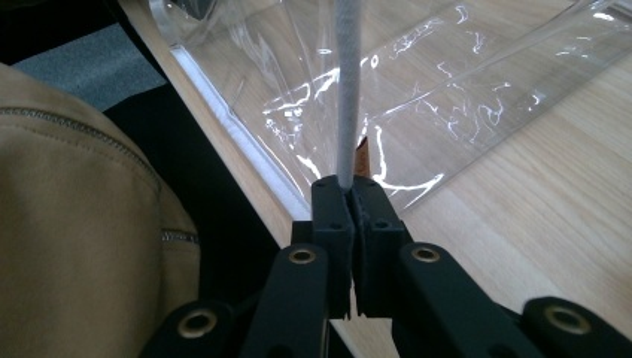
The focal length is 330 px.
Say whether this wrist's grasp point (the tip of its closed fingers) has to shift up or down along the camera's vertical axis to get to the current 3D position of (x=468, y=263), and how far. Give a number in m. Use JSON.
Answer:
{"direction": "down", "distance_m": 0.030}

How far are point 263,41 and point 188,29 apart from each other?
0.062 m

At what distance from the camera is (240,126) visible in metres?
0.196

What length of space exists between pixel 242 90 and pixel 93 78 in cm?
141.6

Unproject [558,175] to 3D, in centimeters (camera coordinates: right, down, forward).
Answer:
(11.7, -0.2, 15.5)

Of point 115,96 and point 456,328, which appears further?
point 115,96

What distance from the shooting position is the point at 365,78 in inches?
7.98

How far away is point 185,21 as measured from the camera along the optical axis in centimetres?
24.6

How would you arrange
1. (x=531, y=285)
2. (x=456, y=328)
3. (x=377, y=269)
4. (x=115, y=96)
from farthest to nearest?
(x=115, y=96) → (x=531, y=285) → (x=377, y=269) → (x=456, y=328)

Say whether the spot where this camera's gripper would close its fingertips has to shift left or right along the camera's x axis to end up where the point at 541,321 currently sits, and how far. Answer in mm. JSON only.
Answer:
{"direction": "right", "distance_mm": 29}

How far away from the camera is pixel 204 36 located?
0.246m

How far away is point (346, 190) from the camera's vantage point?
0.334 feet

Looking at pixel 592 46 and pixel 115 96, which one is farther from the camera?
pixel 115 96

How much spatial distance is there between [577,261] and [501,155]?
0.057m

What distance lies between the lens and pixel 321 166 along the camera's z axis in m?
0.175

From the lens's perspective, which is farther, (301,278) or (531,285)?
(531,285)

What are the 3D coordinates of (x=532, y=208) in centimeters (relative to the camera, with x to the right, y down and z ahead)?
(10.0, 1.3, 14.8)

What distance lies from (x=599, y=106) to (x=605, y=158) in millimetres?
34

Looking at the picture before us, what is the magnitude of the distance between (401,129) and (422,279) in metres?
0.130

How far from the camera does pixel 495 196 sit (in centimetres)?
15.3

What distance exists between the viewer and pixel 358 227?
84 mm

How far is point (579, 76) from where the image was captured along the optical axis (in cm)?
18.2

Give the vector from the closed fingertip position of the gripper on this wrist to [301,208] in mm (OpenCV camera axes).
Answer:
(-16, 8, 51)

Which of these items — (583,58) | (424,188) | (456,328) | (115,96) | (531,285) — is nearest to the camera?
(456,328)

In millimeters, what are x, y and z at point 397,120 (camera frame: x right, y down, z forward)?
(46, -33, 183)

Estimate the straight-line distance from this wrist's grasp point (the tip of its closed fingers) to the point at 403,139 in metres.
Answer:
0.080

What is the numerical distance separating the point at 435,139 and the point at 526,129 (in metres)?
0.047
